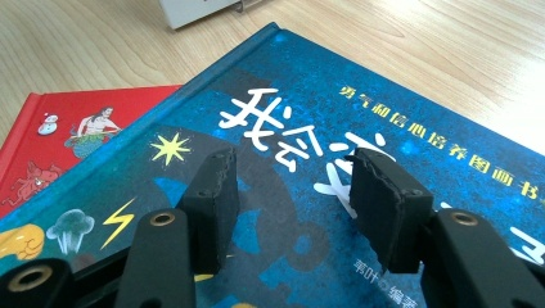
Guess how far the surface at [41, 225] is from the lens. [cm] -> approximately 10.5 centimetres
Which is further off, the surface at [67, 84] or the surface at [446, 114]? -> the surface at [67, 84]
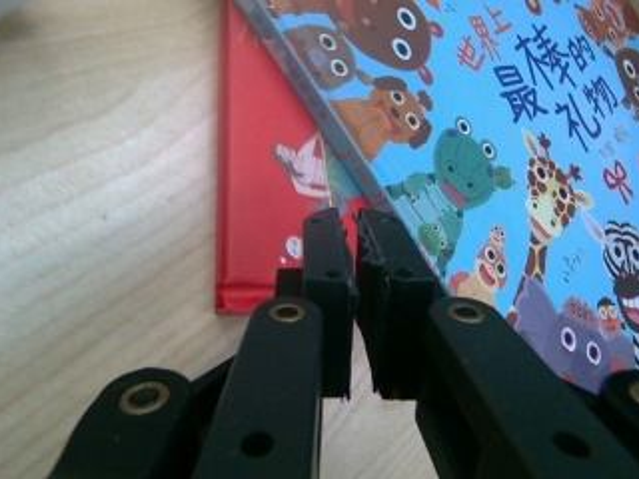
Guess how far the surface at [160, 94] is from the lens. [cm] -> approximately 13.5 centimetres
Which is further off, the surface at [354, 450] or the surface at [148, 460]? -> the surface at [354, 450]
